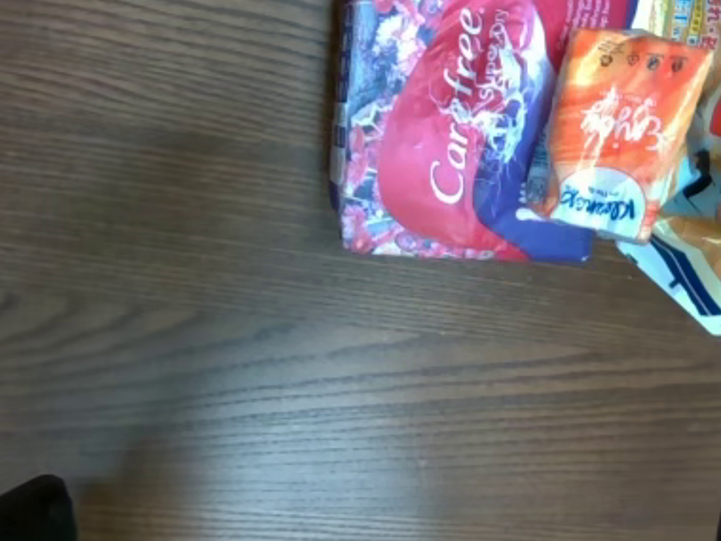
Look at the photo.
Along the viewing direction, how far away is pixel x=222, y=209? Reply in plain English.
Maybe 0.315 m.

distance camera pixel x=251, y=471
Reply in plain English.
Approximately 0.354 m.

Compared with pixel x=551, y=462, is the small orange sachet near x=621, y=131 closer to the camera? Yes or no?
yes

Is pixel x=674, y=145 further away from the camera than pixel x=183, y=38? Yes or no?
no

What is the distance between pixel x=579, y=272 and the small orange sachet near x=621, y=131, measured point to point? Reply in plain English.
My estimate is 0.126 m.

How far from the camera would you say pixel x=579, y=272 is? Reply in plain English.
The depth is 0.341 m.

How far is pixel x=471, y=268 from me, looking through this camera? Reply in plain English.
Estimated at 0.335 m.

